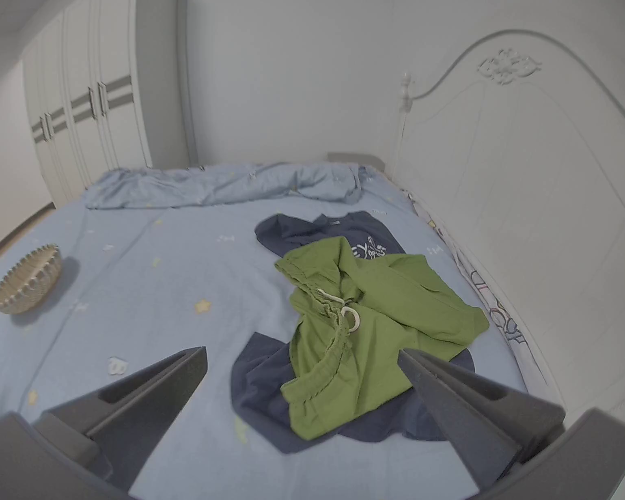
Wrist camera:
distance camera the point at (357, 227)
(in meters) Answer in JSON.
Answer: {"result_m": 0.612}
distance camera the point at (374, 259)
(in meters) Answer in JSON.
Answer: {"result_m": 0.483}
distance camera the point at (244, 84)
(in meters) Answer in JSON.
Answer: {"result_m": 1.251}
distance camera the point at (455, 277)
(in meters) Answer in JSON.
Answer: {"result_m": 0.493}
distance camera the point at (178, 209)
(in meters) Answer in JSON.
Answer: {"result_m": 0.700}
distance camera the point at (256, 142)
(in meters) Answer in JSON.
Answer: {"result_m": 1.520}
